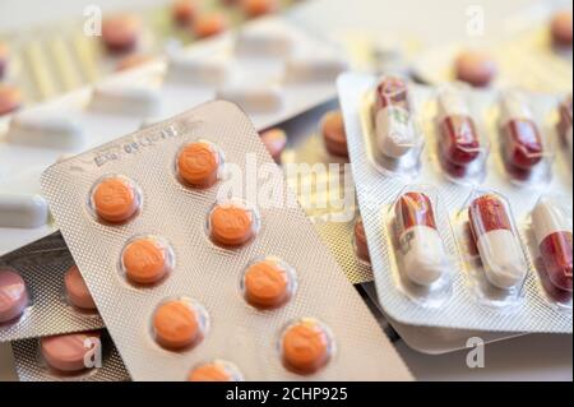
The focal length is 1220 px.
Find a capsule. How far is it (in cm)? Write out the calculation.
Location: (496, 241)
Endpoints: (482, 195), (512, 287)
Apparent span = sqrt((512 - 482)^2 + (287 - 195)^2) = 97 px
Real span ≈ 1.7 cm
Depth = focal length * real span / apparent span = 1220 * 1.7 / 97 = 21.4 cm
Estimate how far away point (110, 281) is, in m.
0.213
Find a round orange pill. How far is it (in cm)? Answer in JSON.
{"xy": [306, 347], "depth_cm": 20.5}
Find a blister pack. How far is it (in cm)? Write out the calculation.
Location: (211, 258)
Endpoints: (78, 156), (407, 378)
Apparent span = sqrt((407 - 78)^2 + (378 - 156)^2) = 397 px
Real span ≈ 7.0 cm
Depth = focal length * real span / apparent span = 1220 * 7.0 / 397 = 21.5 cm
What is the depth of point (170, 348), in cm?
20.7
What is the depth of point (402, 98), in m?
0.244
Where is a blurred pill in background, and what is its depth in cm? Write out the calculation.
Location: (69, 350)
Endpoints: (44, 356), (98, 342)
Apparent span = sqrt((98 - 44)^2 + (356 - 342)^2) = 56 px
Real span ≈ 1.0 cm
Depth = focal length * real span / apparent span = 1220 * 1.0 / 56 = 21.8 cm
